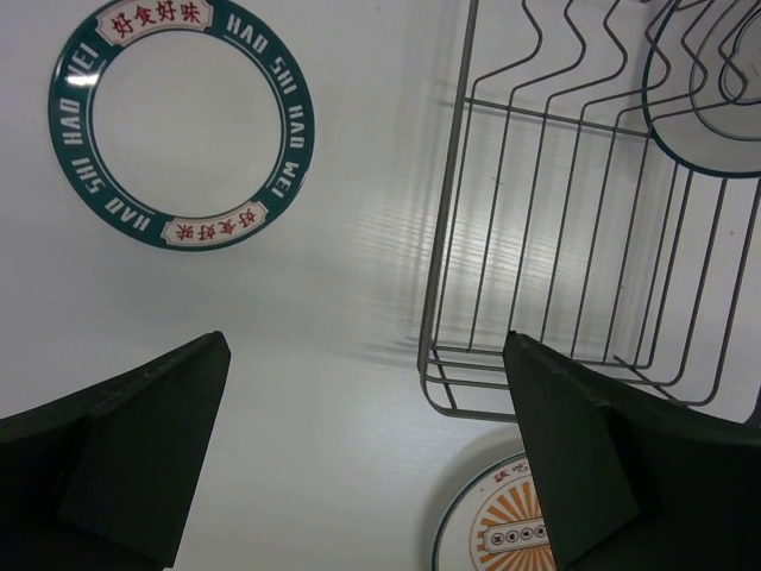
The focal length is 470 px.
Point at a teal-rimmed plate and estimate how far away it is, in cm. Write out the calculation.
Pixel: (178, 119)
Edges: (49, 125), (313, 125)
Size in pixels = 313 - 49 = 264 px
True size ≈ 18.2 cm
Distance = focal length * true size / size in pixels = 470 * 18.2 / 264 = 32.4 cm
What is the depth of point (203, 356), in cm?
13.1
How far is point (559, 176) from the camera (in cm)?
38.6
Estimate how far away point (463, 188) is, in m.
0.38
